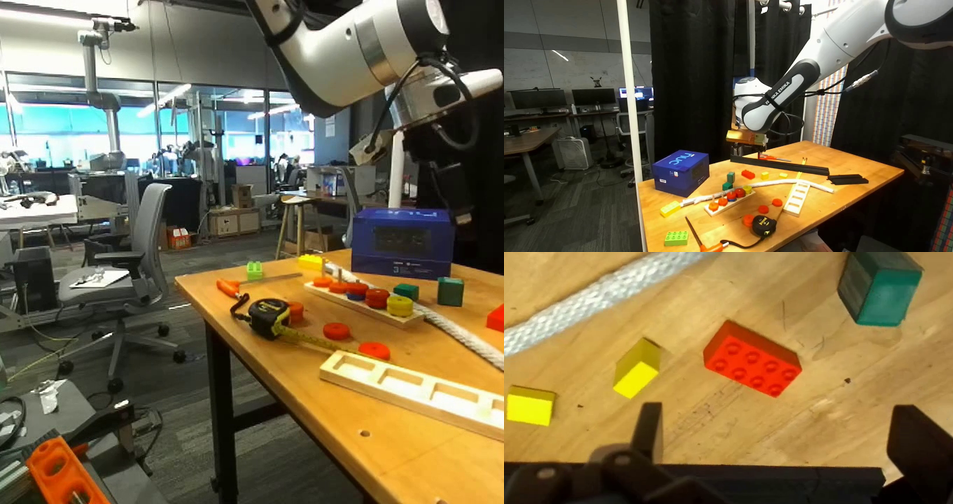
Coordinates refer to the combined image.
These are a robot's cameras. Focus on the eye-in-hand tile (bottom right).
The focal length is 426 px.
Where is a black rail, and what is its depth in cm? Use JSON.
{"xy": [764, 487], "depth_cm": 39.5}
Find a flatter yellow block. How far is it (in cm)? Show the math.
Location: (530, 405)
Endpoints: (507, 402), (553, 409)
Apparent span = √((553 − 507)² + (409 − 402)²) = 47 px
True span ≈ 3.4 cm
Depth = focal length × true span ÷ apparent span = 426 × 3.4 ÷ 47 = 30.8 cm
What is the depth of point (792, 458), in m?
0.393
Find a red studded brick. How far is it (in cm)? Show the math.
Location: (753, 358)
Endpoints: (711, 340), (793, 380)
Apparent span = √((793 − 711)² + (380 − 340)²) = 91 px
True span ≈ 6.6 cm
Depth = focal length × true span ÷ apparent span = 426 × 6.6 ÷ 91 = 30.9 cm
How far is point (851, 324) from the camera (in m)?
0.303
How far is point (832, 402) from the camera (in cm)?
35.1
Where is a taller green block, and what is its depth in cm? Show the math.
Location: (880, 285)
Endpoints: (843, 267), (913, 295)
Apparent span = √((913 − 843)² + (295 − 267)²) = 75 px
True span ≈ 4.6 cm
Depth = focal length × true span ÷ apparent span = 426 × 4.6 ÷ 75 = 26.1 cm
